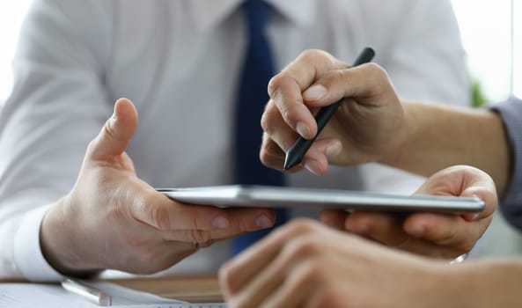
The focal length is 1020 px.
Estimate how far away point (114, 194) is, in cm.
87.5
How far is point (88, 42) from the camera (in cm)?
134.9
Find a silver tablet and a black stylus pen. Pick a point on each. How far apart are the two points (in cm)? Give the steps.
Silver tablet: pixel (321, 198), depth ≈ 64.6 cm
Black stylus pen: pixel (320, 120), depth ≈ 94.0 cm
Gap across the image ≈ 6.2 cm
Depth gap = 94.0 - 64.6 = 29.4 cm
Total distance = √(gap across the image² + depth gap²) = √(6.2² + 29.4²) = 30.0 cm
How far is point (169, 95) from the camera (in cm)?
136.7
